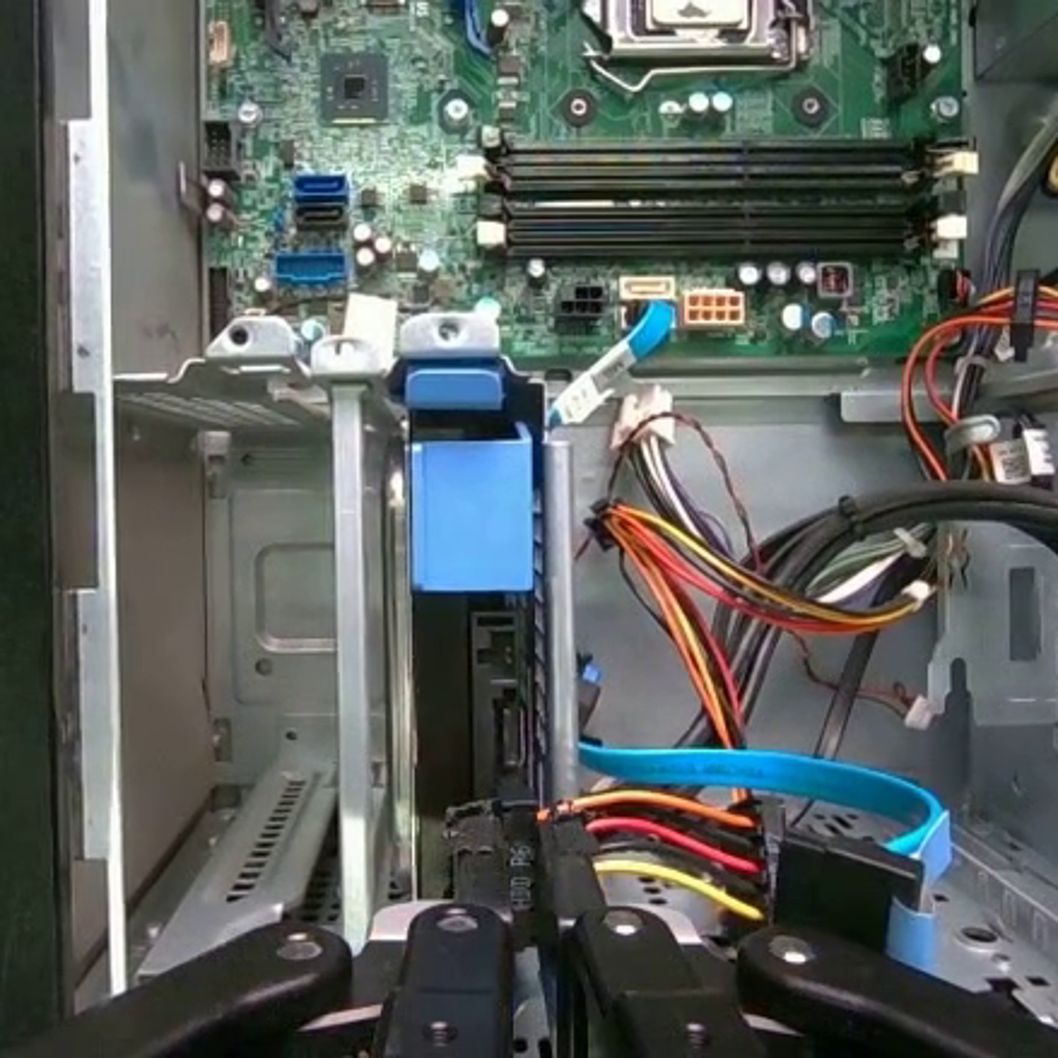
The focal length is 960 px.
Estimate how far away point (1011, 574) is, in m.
0.27
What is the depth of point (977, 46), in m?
0.32
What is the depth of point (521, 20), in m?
0.31
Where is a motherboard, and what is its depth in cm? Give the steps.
Pixel: (557, 116)
Endpoints: (206, 133), (962, 133)
Apparent span = 962 − 206 = 756 px
True span ≈ 24.6 cm
Depth = focal length × true span ÷ apparent span = 960 × 24.6 ÷ 756 = 31.2 cm
